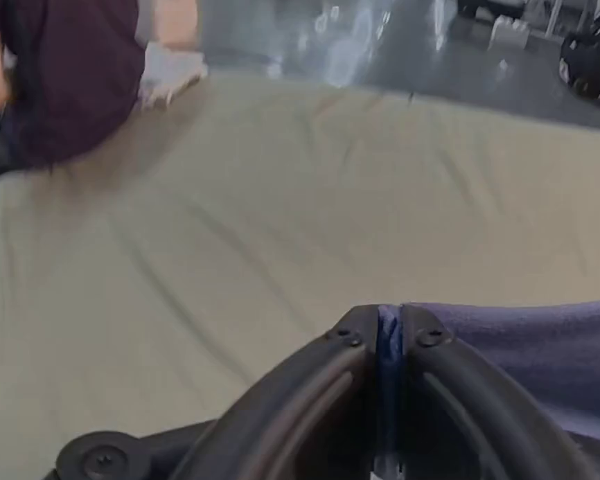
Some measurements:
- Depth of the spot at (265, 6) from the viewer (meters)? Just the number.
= 3.183
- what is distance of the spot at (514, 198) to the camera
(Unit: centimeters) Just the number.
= 61.7
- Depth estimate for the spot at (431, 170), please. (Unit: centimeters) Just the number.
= 67.5
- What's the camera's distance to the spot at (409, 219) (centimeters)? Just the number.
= 58.8
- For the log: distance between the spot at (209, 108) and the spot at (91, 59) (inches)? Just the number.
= 11.1
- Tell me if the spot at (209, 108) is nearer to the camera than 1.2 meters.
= yep
